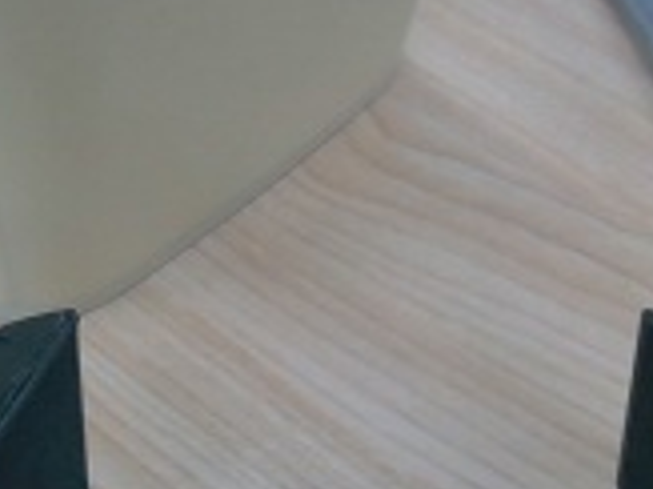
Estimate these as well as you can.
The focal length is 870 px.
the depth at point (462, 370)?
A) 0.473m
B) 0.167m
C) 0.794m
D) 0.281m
B) 0.167m
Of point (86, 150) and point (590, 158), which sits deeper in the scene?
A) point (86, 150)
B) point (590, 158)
B) point (590, 158)
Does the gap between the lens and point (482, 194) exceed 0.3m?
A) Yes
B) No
B) No
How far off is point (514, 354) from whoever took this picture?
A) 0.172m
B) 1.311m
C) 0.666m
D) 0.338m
A) 0.172m
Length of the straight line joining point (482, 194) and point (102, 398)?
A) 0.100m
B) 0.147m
A) 0.100m
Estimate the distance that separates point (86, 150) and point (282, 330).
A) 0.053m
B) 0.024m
A) 0.053m
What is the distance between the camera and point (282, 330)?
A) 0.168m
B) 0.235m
A) 0.168m
